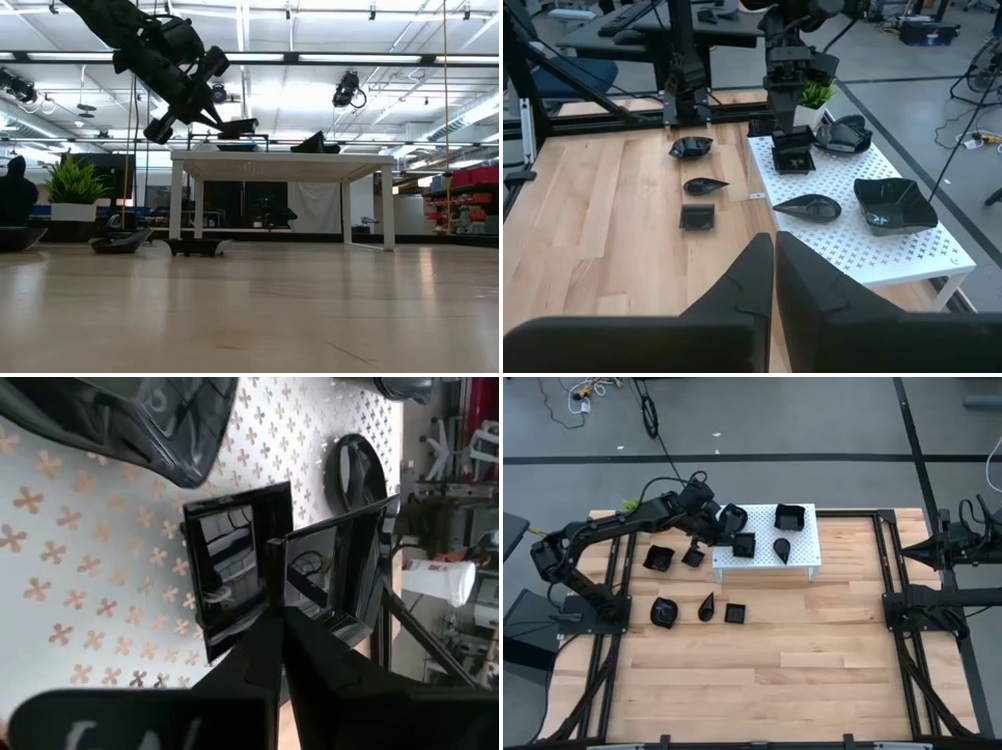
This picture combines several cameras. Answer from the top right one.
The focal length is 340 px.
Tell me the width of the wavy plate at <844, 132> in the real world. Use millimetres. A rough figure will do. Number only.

91

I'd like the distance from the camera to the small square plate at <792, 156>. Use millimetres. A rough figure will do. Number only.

548

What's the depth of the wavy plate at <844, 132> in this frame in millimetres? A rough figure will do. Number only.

564

